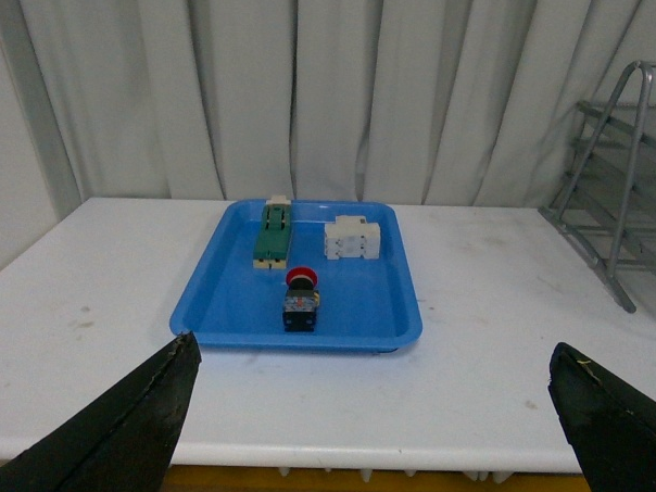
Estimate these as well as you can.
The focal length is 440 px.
is the spot at pixel [497, 177] closer than 44 cm to the camera -> No
is the spot at pixel [149, 219] closer than 160 cm to the camera -> Yes
is the spot at pixel [497, 207] closer than 200 cm to the camera -> Yes
is the spot at pixel [483, 399] closer than 25 cm to the camera -> No
is the spot at pixel [61, 51] closer than 26 cm to the camera -> No
is the spot at pixel [445, 350] closer than 90 cm to the camera -> Yes
From this vantage point, how far off is the spot at pixel [235, 300]? -> Roughly 53.1 cm from the viewpoint.
